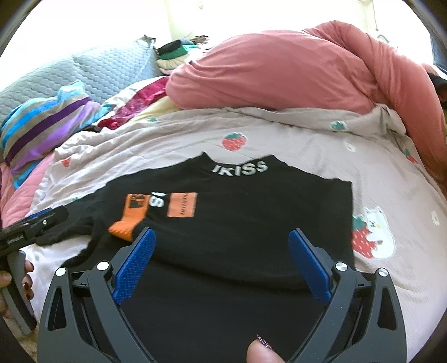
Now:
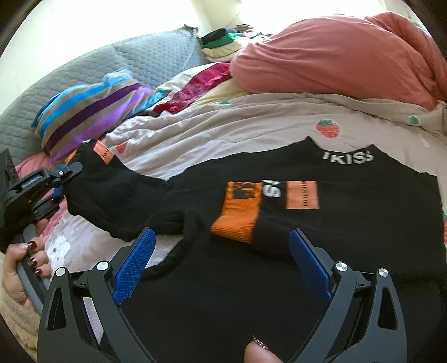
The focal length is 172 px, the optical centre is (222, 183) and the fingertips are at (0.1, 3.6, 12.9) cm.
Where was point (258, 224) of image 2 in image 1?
[137, 229]
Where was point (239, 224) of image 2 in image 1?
[125, 228]
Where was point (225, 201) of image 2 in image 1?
[124, 209]
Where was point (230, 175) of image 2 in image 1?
[133, 188]
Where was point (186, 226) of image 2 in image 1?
[94, 228]
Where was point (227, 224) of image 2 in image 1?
[118, 227]
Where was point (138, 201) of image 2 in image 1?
[70, 209]
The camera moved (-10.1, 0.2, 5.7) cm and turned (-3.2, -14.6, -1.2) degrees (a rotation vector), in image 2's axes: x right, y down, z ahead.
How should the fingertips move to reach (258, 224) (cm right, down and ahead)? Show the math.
Match in image 1: (137, 229)
Lens distortion: too large to triangulate
Depth by eye ≈ 17.8 cm
Right of the camera ≈ 3.9 cm
Down from the camera ≈ 4.4 cm
From the fingertips = (right, down, depth) - fingertips = (3.9, 4.4, 17.8) - (0.1, 3.6, 12.9) = (3.8, 0.8, 4.9) cm
Between the fingers? no
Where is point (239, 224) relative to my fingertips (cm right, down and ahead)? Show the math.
Match in image 1: (125, 228)
Lens distortion: too large to triangulate
Depth by eye ≈ 18.9 cm
Right of the camera = (x - centre x) * depth / focal length = (239 - 222) * 18.9 / 172 = 1.9 cm
Down from the camera = (y - centre y) * depth / focal length = (224 - 183) * 18.9 / 172 = 4.5 cm
From the fingertips = (right, down, depth) - fingertips = (1.9, 4.5, 18.9) - (0.1, 3.6, 12.9) = (1.8, 0.9, 6.0) cm
Between the fingers? no
